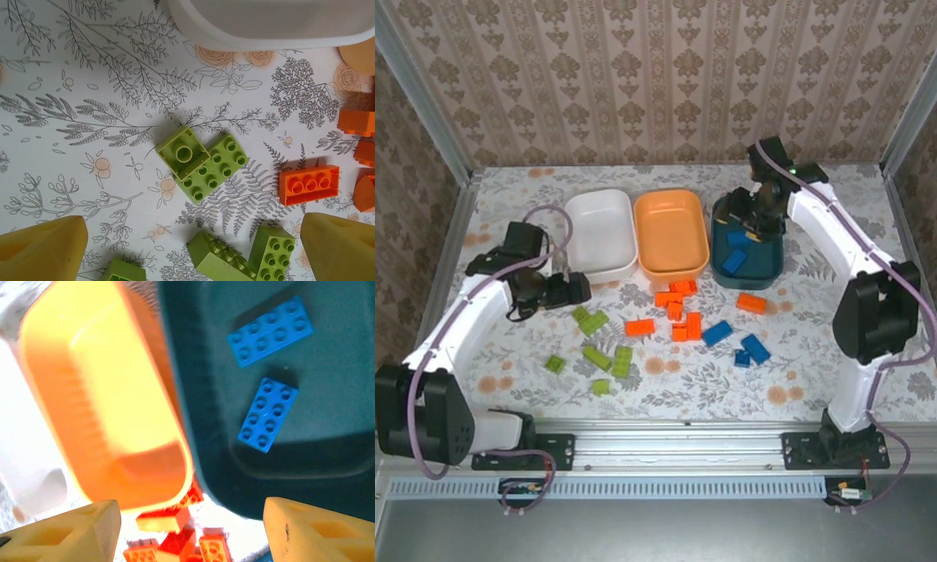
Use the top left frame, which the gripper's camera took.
Is the green bricks near (204, 166) sitting left or right of the fingertips? Right
What is the remaining forward travel for the fingers to reach the orange brick near (309, 184)? A rough figure will do. Roughly 119 mm
How far to the side of the end effector does the orange brick near (309, 184) lie? A rough figure will do. 119 mm right
In gripper-forward terms, how far away is the green bricks near (204, 166) from the tips? A rough figure will do. Roughly 94 mm
